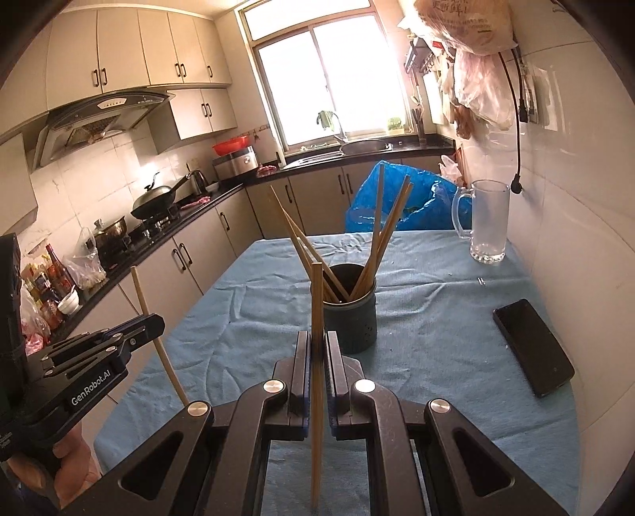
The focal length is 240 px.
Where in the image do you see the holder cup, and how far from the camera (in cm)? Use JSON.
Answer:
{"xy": [349, 318], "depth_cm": 28.1}

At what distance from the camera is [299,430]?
67 millimetres

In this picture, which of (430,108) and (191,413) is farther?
(430,108)

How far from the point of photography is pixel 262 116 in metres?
1.791

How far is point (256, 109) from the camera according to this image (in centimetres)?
175.4

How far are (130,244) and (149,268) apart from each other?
1.080 feet

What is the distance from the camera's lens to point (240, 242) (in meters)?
1.624

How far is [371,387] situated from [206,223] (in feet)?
4.710

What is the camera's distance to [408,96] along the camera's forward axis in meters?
1.373

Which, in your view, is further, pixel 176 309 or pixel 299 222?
pixel 299 222

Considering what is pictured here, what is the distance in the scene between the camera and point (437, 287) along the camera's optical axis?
0.383 m

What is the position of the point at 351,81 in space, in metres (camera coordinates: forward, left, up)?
(1.509, -0.309, 1.571)

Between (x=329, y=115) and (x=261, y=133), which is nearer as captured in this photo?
(x=329, y=115)

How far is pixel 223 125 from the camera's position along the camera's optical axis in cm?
171.8

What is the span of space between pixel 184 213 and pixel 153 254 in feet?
1.416

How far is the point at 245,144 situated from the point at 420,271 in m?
1.959

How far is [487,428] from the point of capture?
0.175 metres

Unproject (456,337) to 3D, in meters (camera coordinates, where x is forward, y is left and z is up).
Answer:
(0.292, -0.202, -0.088)
